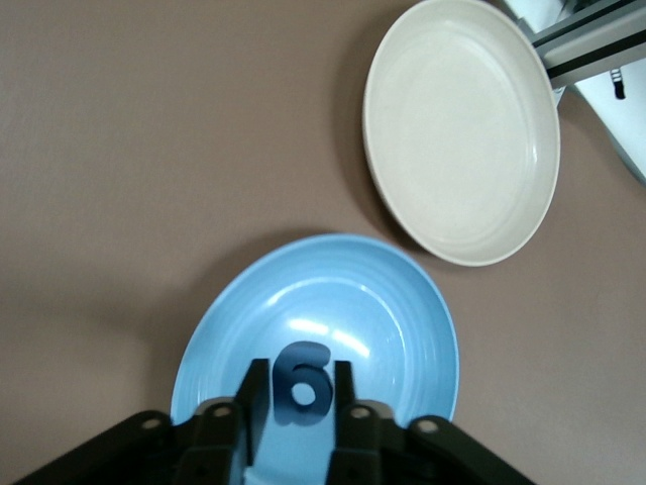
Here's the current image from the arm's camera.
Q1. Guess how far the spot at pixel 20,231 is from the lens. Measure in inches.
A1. Depth: 7.5 in.

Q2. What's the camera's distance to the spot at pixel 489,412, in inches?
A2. Its depth is about 13.3 in.

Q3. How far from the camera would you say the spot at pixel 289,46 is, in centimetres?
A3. Maybe 25.0 cm.

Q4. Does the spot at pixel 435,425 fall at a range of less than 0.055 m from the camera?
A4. no

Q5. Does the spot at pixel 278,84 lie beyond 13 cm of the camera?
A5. yes

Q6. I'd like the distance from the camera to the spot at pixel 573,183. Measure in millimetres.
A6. The depth is 385 mm.

